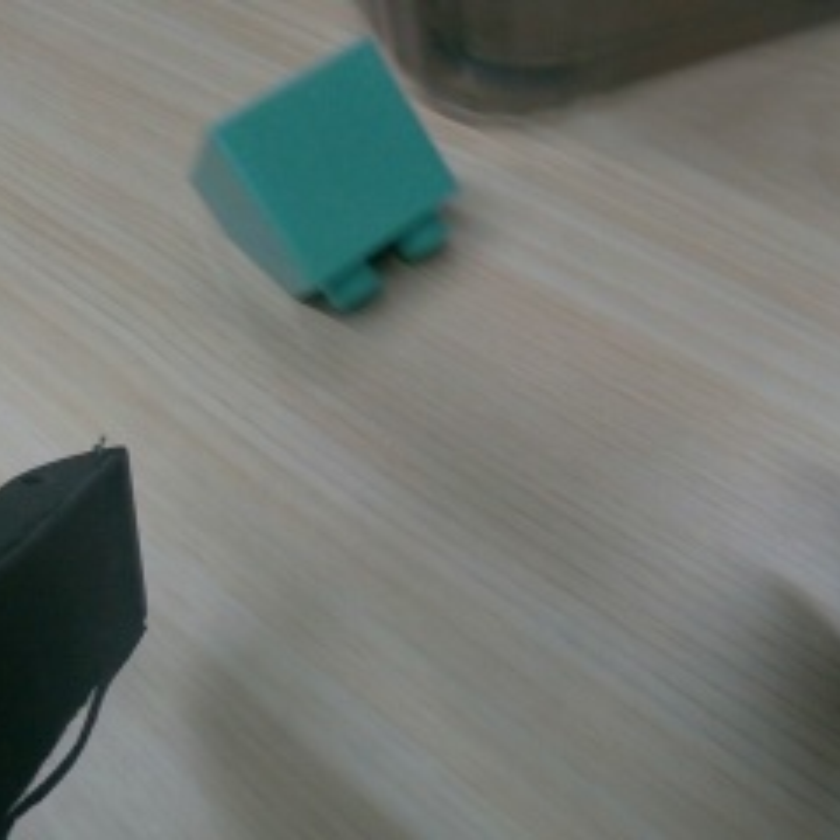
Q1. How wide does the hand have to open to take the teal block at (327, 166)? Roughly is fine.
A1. about 0.04 metres

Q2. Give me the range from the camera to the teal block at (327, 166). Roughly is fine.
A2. about 0.12 metres

